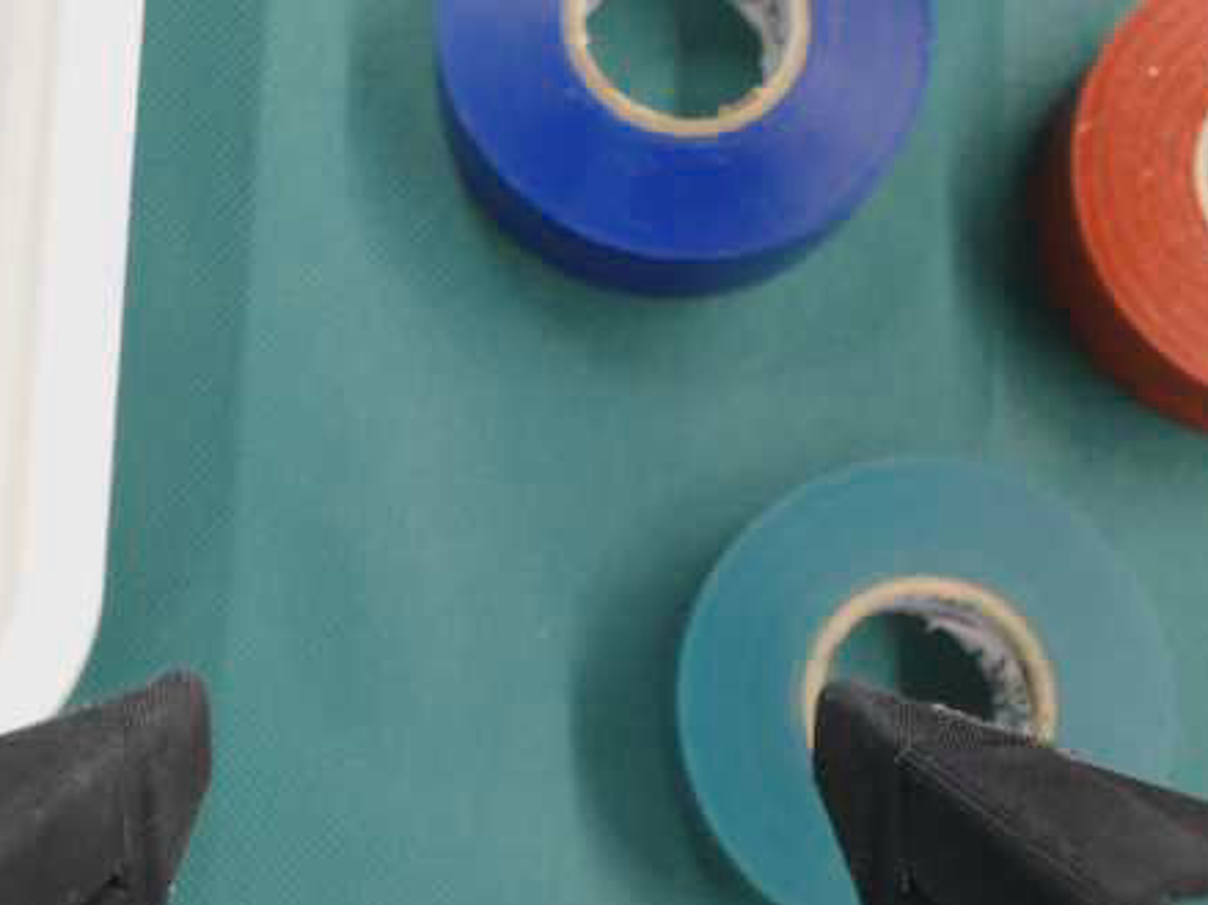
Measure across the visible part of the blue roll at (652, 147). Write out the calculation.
Real size ≈ 6.6 cm
Opposite edges: (455, 147), (898, 147)
Apparent size = 898 − 455 = 443 px
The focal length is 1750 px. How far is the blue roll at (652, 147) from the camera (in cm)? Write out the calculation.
Depth = focal length × real size ÷ apparent size = 1750 × 6.6 ÷ 443 = 26.1 cm
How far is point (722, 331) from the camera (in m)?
0.276
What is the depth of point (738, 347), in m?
0.276
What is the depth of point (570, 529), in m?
0.270
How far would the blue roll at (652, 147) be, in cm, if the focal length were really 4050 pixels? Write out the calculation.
Depth = focal length × real size ÷ apparent size = 4050 × 6.6 ÷ 443 = 60.3 cm
